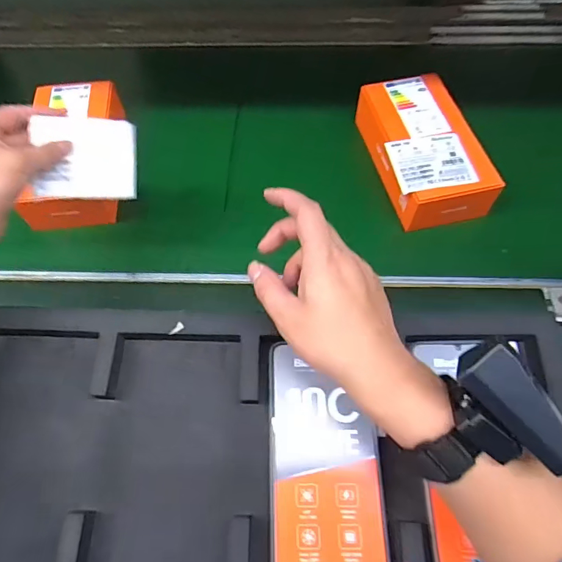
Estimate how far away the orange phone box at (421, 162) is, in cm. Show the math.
Endpoints: (397, 79), (462, 221)
Actual span ≈ 19.0 cm
Apparent span = √((462 - 397)² + (221 - 79)²) = 156 px
Focal length ≈ 440 px
Depth = focal length × actual span / apparent span = 440 × 19.0 / 156 = 53.6 cm
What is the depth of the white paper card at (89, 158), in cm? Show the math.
Endpoints: (29, 139), (136, 139)
Actual span ≈ 9.6 cm
Apparent span = 136 - 29 = 107 px
Depth = focal length × actual span / apparent span = 440 × 9.6 / 107 = 39.5 cm
